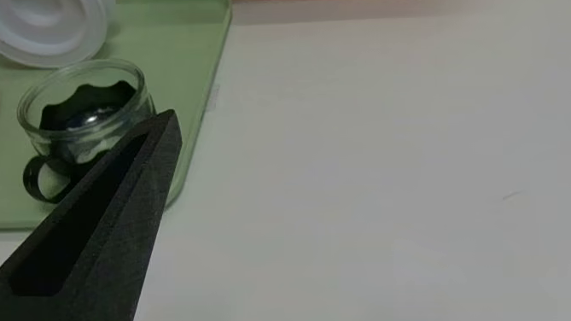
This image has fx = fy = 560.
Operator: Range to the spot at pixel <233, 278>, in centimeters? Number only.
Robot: 30.5
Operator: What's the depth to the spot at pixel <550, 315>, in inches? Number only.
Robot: 10.4
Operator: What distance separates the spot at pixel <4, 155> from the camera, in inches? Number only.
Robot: 15.6
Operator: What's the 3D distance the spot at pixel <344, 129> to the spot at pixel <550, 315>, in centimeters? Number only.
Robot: 17.5
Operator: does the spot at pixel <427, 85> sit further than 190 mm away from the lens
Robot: yes
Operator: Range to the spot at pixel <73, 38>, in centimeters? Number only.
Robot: 45.1
